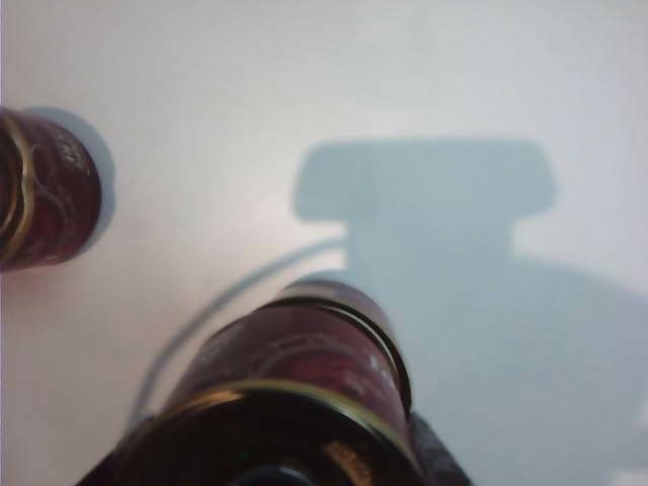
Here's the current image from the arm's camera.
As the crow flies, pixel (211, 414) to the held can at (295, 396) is fourteen millimetres.
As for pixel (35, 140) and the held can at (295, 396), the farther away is pixel (35, 140).
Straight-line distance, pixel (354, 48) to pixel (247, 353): one hundred twelve millimetres.
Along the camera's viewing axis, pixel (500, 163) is one hundred fifty-two millimetres out.
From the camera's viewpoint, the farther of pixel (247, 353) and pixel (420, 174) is pixel (420, 174).
